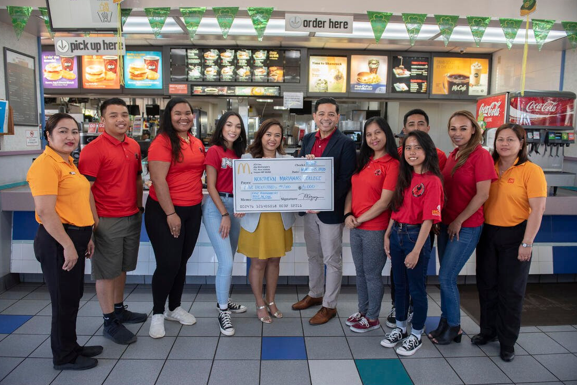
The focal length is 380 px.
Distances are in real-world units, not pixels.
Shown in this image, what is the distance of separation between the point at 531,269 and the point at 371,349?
93.9 inches

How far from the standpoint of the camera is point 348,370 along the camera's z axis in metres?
2.52

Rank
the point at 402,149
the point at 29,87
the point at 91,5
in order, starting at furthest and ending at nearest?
the point at 29,87 → the point at 91,5 → the point at 402,149

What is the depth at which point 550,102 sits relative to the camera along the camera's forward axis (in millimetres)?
4283

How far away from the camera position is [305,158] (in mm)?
2985

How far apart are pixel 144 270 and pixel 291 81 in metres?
3.79

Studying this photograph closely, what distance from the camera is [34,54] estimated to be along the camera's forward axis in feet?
14.5

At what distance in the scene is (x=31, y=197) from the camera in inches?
147

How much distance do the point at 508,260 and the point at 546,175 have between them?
1.97m

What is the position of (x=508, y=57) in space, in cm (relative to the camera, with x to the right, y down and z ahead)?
(336, -205, 584)

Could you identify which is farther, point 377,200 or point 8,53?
point 8,53

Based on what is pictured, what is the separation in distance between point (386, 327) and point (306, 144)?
1645 mm

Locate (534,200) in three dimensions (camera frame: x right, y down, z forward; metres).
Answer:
(1.60, 0.05, 2.49)

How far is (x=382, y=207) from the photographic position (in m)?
2.74

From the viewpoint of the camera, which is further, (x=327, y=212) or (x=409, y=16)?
(x=409, y=16)

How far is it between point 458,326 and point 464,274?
1.38 meters

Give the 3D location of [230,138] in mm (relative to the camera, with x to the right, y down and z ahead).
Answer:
(-448, -422, 2963)

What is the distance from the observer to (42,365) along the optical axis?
99.5 inches

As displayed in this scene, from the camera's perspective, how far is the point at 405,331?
286cm

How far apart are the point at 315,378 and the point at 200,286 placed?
192 cm

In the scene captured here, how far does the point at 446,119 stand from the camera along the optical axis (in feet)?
23.6

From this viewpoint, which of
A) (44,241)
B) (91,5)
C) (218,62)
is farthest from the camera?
(218,62)
